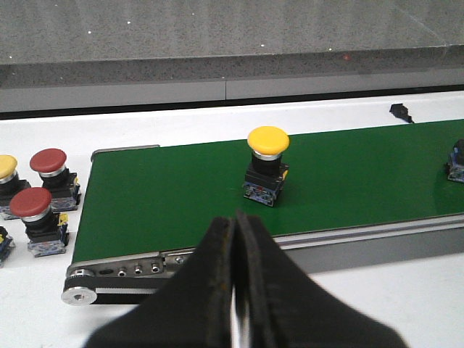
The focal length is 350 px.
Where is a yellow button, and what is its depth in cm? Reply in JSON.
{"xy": [268, 141], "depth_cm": 32.2}
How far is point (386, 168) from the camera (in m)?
0.405
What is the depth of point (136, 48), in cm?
56.6
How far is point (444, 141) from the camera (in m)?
0.441
